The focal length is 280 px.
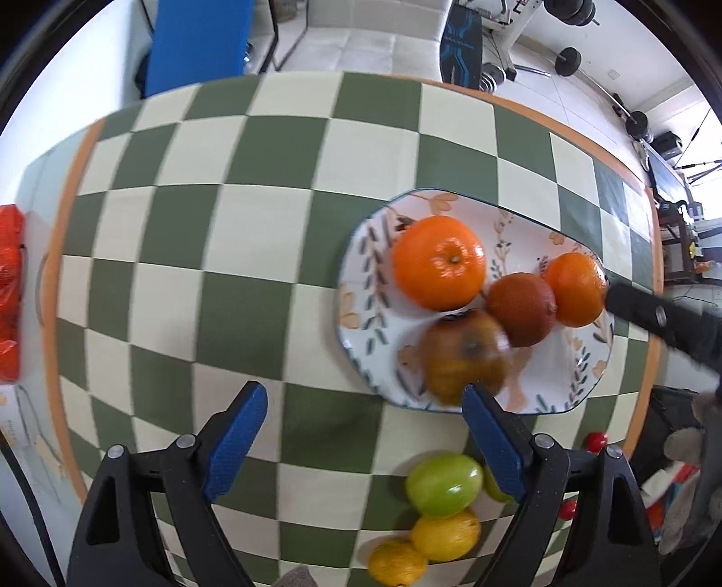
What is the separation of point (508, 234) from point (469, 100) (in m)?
0.157

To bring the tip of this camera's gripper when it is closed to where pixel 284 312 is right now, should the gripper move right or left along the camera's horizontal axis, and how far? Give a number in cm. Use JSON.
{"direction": "left", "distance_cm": 5.8}

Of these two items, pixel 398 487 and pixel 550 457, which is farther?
pixel 398 487

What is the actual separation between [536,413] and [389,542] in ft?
0.619

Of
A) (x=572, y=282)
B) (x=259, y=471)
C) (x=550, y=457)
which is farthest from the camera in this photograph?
(x=259, y=471)

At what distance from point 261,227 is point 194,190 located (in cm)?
7.9

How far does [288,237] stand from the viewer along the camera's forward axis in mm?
202

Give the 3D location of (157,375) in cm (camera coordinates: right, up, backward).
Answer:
(-18.4, -6.1, -19.2)

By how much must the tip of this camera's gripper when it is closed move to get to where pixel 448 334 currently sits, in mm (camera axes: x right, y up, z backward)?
(51, 18, -29)

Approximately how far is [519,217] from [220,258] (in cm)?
24.1

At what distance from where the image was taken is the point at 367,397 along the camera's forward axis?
0.678 feet

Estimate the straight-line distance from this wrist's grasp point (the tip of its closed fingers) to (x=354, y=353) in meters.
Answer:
0.047

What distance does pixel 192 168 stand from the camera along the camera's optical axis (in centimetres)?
19.3

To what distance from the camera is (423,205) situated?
188 mm

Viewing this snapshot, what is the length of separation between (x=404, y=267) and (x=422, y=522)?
0.213 m

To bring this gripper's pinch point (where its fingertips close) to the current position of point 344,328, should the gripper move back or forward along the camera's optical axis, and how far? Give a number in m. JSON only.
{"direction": "forward", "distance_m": 0.046}

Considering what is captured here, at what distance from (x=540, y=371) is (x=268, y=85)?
37.8 centimetres

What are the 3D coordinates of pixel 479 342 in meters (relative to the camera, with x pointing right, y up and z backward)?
(0.068, -0.021, -0.152)

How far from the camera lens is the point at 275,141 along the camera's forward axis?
19.9 cm

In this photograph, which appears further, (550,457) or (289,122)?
(289,122)

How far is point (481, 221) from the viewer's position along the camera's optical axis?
0.638 ft

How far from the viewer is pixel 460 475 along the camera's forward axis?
0.171 metres

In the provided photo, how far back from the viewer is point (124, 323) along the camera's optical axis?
0.188m

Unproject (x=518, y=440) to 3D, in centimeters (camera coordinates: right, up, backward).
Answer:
(5.0, -4.3, -7.1)

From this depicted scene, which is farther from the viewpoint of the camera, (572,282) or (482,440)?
(572,282)

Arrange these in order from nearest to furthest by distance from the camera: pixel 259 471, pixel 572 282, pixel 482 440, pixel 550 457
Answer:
pixel 550 457 → pixel 482 440 → pixel 572 282 → pixel 259 471

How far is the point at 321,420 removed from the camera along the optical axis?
0.668ft
